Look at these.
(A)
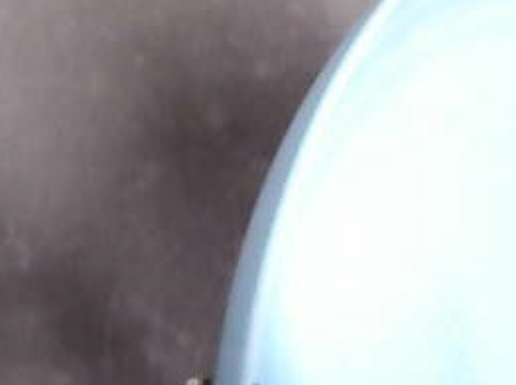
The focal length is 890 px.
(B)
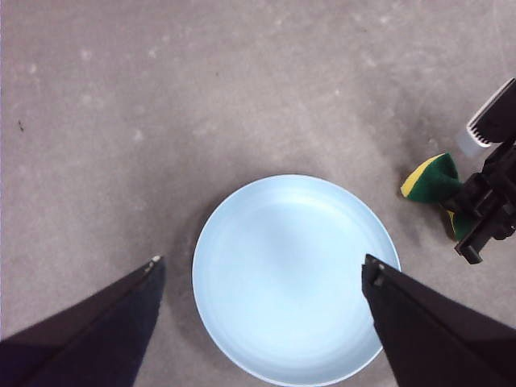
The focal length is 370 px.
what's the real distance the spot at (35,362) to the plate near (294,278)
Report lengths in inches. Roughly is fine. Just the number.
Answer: 13
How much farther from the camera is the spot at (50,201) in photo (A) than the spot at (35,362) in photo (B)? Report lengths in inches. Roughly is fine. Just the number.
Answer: 11
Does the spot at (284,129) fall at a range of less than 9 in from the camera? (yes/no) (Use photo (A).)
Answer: no
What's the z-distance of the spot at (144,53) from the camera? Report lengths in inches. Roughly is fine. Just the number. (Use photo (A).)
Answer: 16
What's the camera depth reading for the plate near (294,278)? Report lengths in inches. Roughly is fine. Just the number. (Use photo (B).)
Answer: 15
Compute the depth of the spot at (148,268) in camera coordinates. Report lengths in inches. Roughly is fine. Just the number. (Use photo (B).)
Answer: 5
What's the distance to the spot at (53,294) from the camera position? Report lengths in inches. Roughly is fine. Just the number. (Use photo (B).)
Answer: 14
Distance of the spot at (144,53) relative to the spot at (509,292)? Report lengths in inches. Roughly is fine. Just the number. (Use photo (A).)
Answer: 9
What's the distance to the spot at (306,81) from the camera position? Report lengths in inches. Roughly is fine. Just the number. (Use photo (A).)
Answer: 16
